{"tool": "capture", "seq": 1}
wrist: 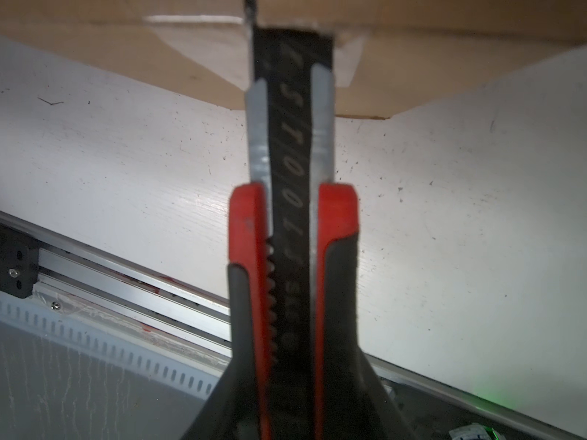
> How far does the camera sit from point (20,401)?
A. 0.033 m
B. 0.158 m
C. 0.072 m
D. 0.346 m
D
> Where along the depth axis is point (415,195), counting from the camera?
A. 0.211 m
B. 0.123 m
A
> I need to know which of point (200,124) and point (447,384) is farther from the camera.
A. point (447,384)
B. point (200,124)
A
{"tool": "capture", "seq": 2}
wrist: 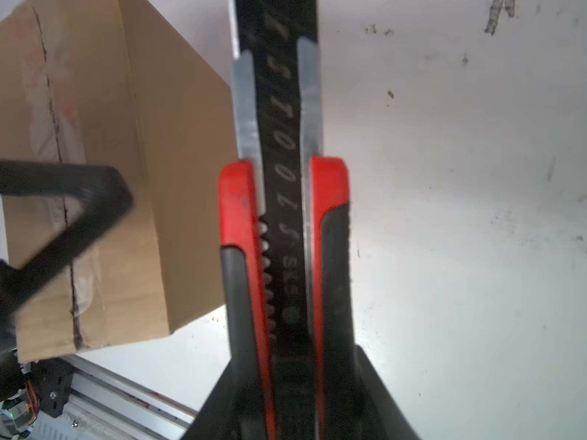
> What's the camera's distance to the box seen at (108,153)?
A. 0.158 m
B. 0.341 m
A
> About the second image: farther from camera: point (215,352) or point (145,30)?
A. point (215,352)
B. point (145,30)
A
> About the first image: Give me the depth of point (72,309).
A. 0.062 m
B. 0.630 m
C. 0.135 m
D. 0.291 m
D
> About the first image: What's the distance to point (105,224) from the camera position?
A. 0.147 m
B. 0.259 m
B
